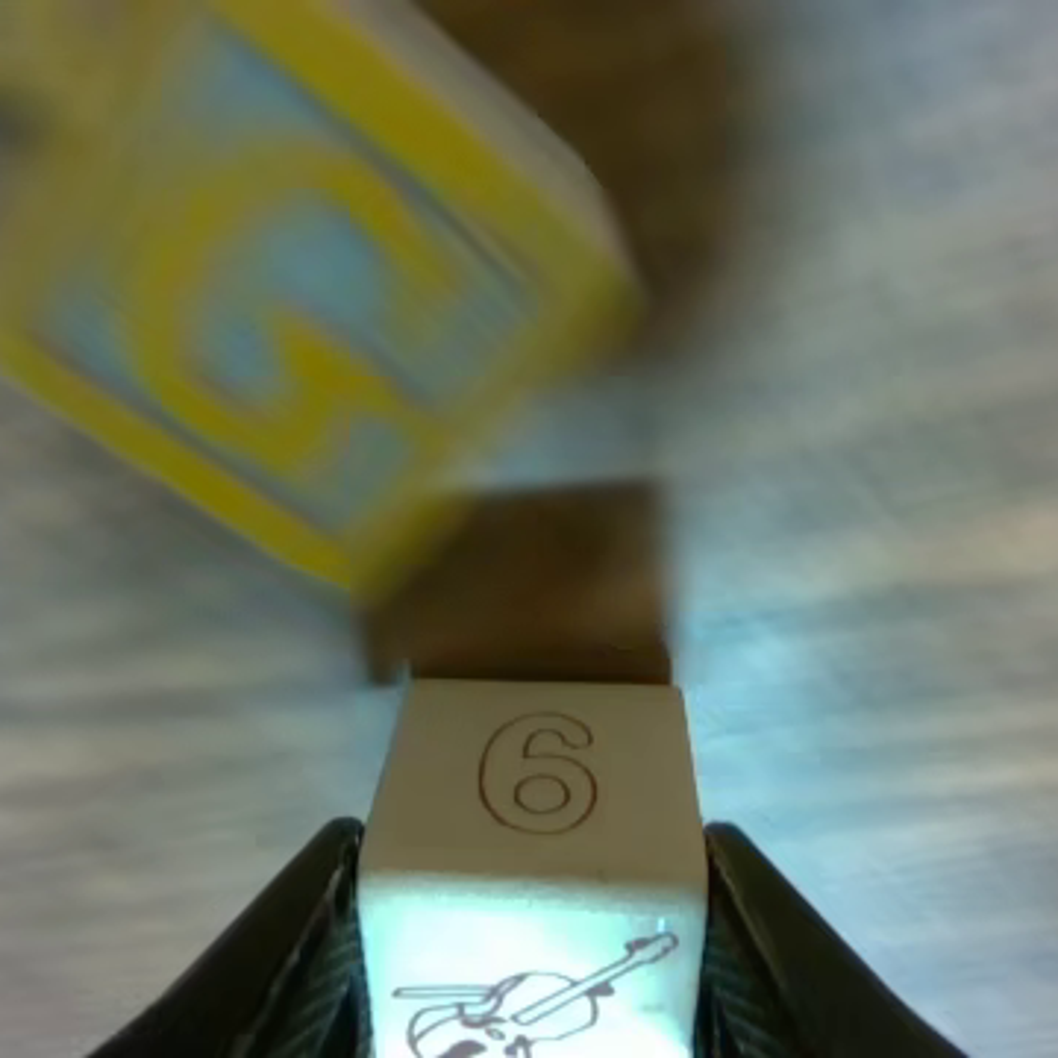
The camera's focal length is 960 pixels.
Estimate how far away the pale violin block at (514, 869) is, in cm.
8.3
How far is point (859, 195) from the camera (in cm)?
8.3
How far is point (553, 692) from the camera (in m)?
0.104
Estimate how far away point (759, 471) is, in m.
0.096
